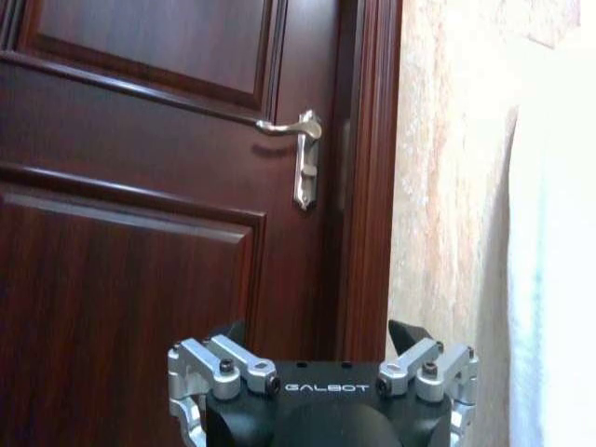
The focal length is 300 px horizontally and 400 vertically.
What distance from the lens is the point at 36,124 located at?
0.49 meters

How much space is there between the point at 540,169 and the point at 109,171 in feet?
2.62

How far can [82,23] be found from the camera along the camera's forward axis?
517mm

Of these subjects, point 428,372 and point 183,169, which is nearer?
point 428,372

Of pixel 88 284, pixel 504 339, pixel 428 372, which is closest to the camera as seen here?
pixel 428 372

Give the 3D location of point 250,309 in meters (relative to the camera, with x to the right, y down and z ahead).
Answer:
(-0.093, 0.111, 0.541)

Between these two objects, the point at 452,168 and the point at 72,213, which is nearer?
the point at 72,213

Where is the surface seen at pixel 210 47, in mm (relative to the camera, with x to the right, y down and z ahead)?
(-171, -251, 567)

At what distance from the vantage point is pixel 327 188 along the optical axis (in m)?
0.58

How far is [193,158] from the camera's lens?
54.0 centimetres

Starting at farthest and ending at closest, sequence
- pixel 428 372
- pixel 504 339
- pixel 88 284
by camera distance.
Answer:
pixel 504 339 > pixel 88 284 > pixel 428 372

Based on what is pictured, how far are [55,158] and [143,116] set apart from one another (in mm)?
143

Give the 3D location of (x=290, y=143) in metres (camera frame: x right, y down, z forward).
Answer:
(-0.023, -0.119, 0.584)

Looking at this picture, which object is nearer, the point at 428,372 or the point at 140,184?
the point at 428,372

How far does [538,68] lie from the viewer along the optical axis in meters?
0.62

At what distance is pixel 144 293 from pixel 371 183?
39.7cm

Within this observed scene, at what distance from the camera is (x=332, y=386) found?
0.423ft

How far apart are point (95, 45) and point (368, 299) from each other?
0.56m

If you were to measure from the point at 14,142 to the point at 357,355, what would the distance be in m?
0.59

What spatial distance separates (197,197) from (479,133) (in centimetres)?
52.7

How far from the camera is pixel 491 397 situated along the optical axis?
1.708 ft

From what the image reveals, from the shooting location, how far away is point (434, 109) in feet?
1.81

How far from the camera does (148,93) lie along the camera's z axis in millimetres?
532
